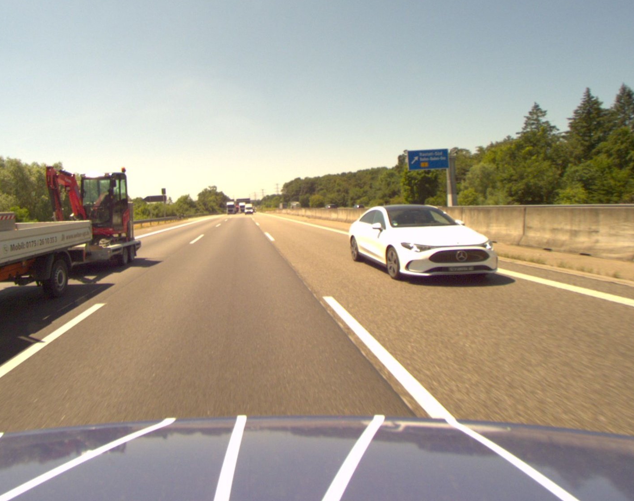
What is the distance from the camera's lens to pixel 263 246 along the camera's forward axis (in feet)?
54.8

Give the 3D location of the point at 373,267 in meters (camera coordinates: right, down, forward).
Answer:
(1.28, 0.40, 10.95)

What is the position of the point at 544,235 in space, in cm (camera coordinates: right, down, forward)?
(604, -48, 1262)

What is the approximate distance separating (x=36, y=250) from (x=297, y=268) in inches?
247

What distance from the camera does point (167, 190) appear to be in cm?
5564

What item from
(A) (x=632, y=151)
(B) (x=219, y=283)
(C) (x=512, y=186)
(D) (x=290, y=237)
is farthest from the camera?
(A) (x=632, y=151)

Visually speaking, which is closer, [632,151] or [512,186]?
[512,186]

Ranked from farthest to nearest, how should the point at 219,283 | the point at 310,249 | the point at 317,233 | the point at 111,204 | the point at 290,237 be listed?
1. the point at 317,233
2. the point at 290,237
3. the point at 310,249
4. the point at 111,204
5. the point at 219,283

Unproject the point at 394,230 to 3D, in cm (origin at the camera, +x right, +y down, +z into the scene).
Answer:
(195, -58, 1179)

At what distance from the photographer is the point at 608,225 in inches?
421

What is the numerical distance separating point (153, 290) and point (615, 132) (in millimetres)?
105407

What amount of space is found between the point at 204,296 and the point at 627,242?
9198 millimetres

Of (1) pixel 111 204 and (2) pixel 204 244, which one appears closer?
(1) pixel 111 204

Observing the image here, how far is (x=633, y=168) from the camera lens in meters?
74.7

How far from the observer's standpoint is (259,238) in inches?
807

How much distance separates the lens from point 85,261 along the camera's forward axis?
314 inches

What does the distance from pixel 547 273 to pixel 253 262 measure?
708 centimetres

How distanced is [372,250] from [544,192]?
50943 millimetres

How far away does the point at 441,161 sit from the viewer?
194ft

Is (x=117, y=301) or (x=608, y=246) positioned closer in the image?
(x=117, y=301)

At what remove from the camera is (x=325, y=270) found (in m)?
10.5

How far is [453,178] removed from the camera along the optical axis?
60.4 meters

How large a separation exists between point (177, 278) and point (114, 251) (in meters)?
2.05
